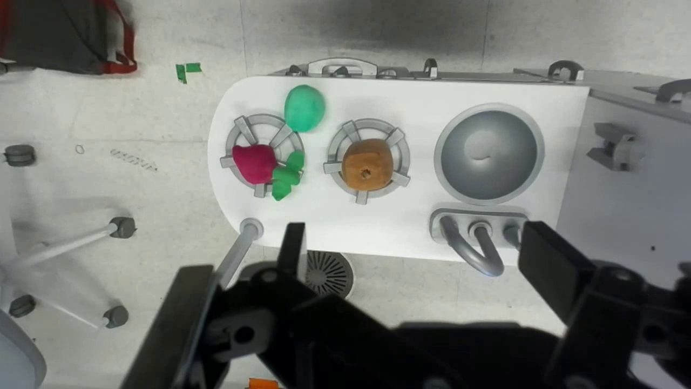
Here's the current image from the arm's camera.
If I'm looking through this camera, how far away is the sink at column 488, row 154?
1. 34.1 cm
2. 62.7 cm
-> 2
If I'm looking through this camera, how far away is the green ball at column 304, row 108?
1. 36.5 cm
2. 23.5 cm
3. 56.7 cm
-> 3
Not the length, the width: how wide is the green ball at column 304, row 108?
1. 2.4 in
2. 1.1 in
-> 1
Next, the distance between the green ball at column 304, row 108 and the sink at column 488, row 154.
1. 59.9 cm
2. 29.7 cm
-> 2
